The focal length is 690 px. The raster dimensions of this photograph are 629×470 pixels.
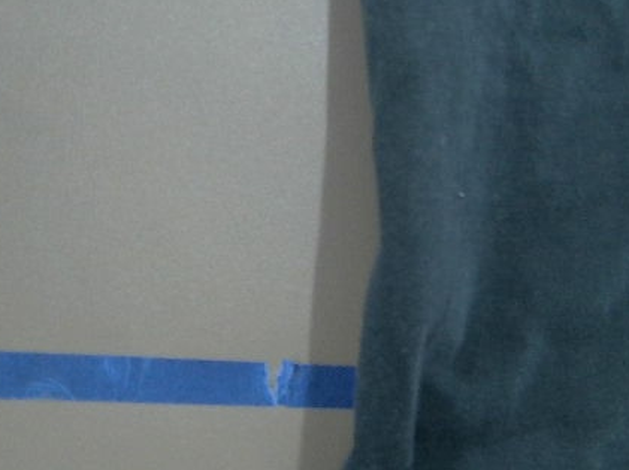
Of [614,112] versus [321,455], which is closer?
[321,455]

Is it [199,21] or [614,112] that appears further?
[614,112]

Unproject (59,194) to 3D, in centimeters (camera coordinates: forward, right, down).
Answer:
(15.6, -5.6, -0.9)

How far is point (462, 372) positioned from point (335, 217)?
0.049 m

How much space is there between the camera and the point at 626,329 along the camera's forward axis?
0.180 meters

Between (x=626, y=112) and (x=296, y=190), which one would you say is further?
(x=626, y=112)

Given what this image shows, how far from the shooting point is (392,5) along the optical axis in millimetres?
174

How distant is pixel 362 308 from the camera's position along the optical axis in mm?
167

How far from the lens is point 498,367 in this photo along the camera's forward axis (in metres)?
0.169

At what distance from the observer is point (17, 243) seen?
0.153 meters

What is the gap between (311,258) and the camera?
166 millimetres

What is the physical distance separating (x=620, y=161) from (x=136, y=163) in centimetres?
12.6

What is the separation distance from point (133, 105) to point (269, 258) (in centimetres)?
4.7

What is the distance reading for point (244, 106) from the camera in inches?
6.59

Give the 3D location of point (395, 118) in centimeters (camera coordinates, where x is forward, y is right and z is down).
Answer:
(17.0, 2.0, -2.8)

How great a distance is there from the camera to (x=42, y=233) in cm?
15.4

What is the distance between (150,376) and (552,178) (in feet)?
0.369

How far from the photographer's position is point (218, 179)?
6.45 inches

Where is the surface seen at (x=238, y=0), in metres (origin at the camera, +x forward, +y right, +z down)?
(0.171, -0.018, -0.057)

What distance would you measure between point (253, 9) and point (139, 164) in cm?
4.7

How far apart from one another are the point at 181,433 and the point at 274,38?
9.6cm
